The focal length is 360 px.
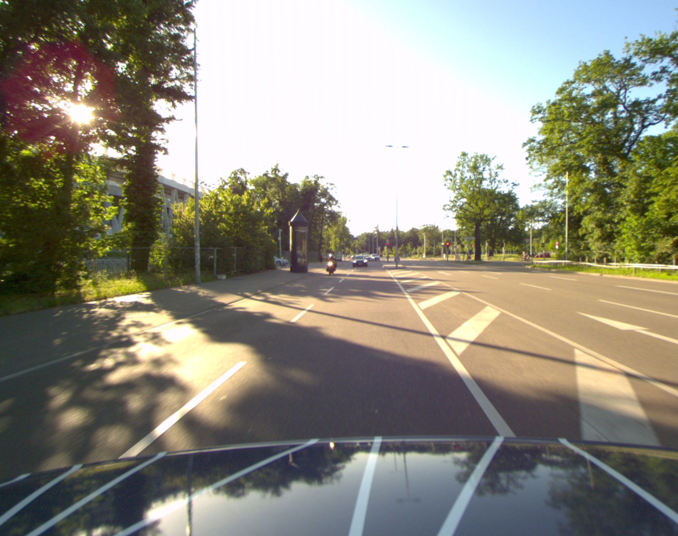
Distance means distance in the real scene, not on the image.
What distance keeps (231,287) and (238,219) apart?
11454mm

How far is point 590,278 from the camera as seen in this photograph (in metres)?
18.0

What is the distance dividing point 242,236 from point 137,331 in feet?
79.5

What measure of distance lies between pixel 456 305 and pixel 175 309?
896 centimetres

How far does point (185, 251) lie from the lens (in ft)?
83.0

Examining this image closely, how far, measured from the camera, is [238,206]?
29.8m

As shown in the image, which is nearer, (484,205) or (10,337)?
(10,337)

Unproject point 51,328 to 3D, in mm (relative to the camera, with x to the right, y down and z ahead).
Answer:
(-6960, 1464, 9790)

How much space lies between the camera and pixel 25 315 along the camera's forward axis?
451 inches

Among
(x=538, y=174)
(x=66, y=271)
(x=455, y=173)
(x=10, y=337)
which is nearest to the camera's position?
(x=10, y=337)

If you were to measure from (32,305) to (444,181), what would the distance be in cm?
5580

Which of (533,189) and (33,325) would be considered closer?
(33,325)

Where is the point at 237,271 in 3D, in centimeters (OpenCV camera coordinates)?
(-736, 24, 2814)

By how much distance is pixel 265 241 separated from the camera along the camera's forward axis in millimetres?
32317

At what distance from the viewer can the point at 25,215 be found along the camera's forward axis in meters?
14.7

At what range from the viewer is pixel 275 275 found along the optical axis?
91.6ft

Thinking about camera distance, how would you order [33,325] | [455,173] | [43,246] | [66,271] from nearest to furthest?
[33,325], [66,271], [43,246], [455,173]

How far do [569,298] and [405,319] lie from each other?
620 cm

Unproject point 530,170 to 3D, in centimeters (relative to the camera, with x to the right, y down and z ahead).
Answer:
(2433, -1222, 4244)

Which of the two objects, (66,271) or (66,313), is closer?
(66,313)

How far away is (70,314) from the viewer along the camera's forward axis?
38.8 feet

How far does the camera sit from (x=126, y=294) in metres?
16.0

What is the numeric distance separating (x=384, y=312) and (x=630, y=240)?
28490 mm
